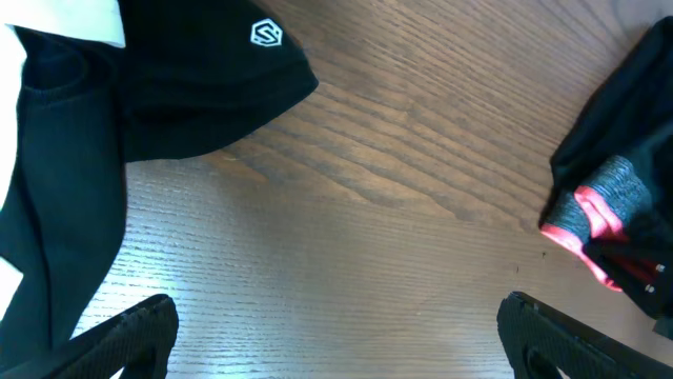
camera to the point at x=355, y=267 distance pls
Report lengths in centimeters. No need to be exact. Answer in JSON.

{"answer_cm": 25}

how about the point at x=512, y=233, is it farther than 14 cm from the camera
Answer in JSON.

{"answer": true}

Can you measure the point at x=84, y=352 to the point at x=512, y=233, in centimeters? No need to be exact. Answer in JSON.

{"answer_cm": 33}

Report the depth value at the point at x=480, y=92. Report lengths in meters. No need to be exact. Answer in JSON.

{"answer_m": 0.28}

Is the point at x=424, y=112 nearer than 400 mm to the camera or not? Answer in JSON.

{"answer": true}

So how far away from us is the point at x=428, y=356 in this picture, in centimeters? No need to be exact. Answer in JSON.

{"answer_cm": 29}

